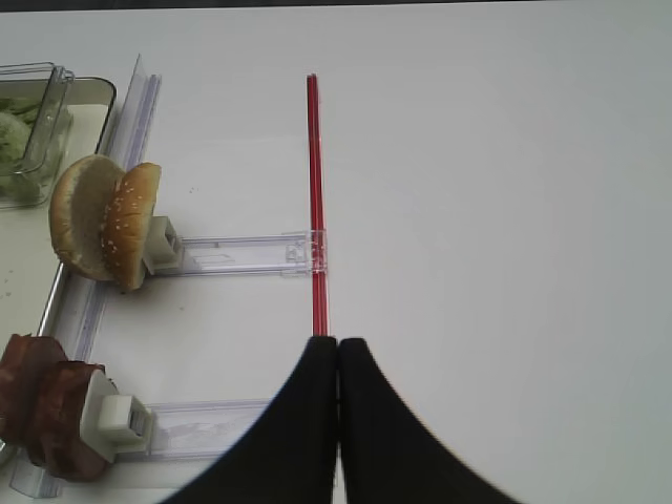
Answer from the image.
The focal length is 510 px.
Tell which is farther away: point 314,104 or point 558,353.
point 314,104
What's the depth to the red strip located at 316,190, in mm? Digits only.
450
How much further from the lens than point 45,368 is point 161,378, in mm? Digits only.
56
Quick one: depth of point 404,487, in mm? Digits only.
64
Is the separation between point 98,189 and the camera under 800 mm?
yes
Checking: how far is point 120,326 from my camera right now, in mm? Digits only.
371
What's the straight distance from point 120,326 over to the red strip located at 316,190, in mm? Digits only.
190
